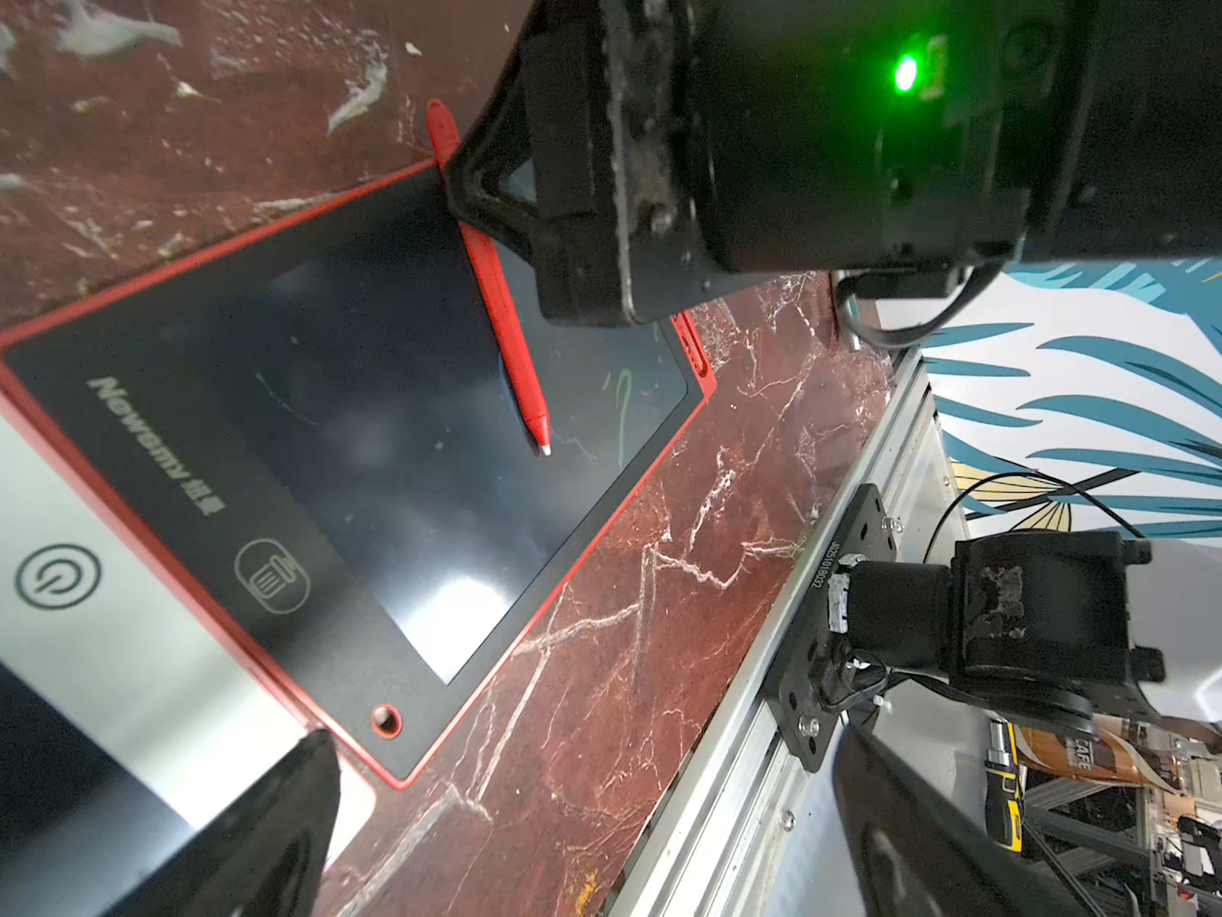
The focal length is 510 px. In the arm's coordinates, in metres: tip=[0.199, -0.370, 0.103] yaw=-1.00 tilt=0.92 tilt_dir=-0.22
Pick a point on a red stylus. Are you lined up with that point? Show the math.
Red stylus: pixel (498, 301)
Going straight down, the gripper lands at: (398, 662)
Gap right in the image ≈ 0.031 m
Gap up in the image ≈ 0.115 m
Image right, in the arm's axes = (cos(yaw), sin(yaw)) = (cos(-1.00), sin(-1.00)) = (0.540, -0.841)
Image up, in the arm's axes = (-sin(yaw), cos(yaw)) = (0.841, 0.540)
Move = gap right · image right + gap up · image up = 0.031 · (0.540, -0.841) + 0.115 · (0.841, 0.540) = (0.113, 0.036) m
Goal = tip + move = (0.199, -0.370) + (0.113, 0.036) = (0.312, -0.334) m
Distance to move = √(0.113² + 0.036²) = 0.119 m
Lined up (within 0.02 m)? 0.119 ≥ 0.02, so no
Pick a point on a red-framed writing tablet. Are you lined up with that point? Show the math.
Red-framed writing tablet: pixel (210, 477)
Going straight down, the gripper lands at: (398, 662)
Gap right in the image ≈ -0.050 m
Gap up in the image ≈ 0.050 m
Image right, in the arm's axes = (cos(yaw), sin(yaw)) = (cos(-1.00), sin(-1.00)) = (0.540, -0.841)
Image up, in the arm's axes = (-sin(yaw), cos(yaw)) = (0.841, 0.540)
Move = gap right · image right + gap up · image up = -0.050 · (0.540, -0.841) + 0.050 · (0.841, 0.540) = (0.015, 0.069) m
Goal = tip + move = (0.199, -0.370) + (0.015, 0.069) = (0.214, -0.301) m
Distance to move = √(0.015² + 0.069²) = 0.071 m
Lined up (within 0.02 m)? 0.071 ≥ 0.02, so no
